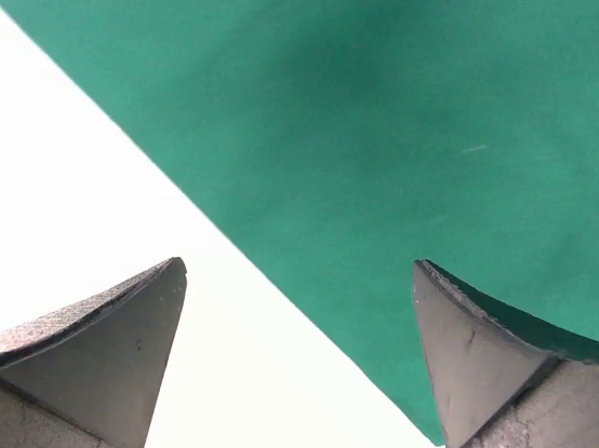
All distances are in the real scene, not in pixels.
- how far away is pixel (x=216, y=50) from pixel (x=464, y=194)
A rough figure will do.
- 136 mm.
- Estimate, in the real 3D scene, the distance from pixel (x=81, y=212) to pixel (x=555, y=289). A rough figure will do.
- 273 mm.
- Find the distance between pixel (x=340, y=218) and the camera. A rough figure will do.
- 225 mm.
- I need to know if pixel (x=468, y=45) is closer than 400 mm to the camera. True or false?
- True.
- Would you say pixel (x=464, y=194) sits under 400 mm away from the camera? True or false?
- True.
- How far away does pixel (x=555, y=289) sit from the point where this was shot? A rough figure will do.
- 232 mm.
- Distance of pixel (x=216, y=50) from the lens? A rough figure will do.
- 186 mm.
